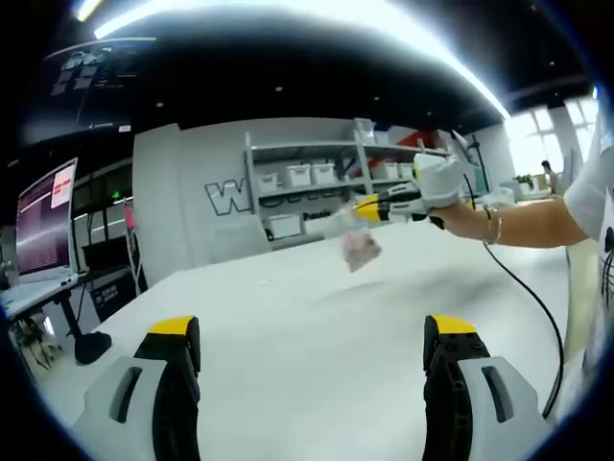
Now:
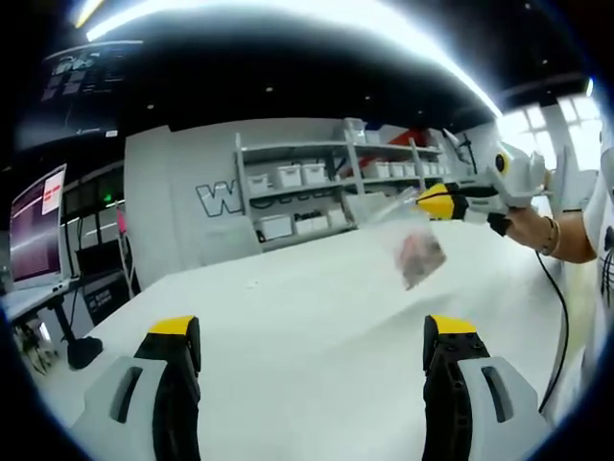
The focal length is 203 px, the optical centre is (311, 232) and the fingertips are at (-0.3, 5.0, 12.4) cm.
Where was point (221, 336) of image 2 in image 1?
[223, 335]
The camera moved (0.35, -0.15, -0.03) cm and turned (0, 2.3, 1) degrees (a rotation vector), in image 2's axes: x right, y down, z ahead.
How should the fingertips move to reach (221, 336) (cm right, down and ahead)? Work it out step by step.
In image 1: (223, 335)
Lens distortion: too large to triangulate
Depth: about 26.3 cm
Right of the camera: about -14.0 cm
Down from the camera: about 16.1 cm
Offset = (right, down, depth) - fingertips = (-14.0, 16.1, 26.3) - (-0.3, 5.0, 12.4) = (-13.7, 11.1, 13.9) cm
Between the fingers? no
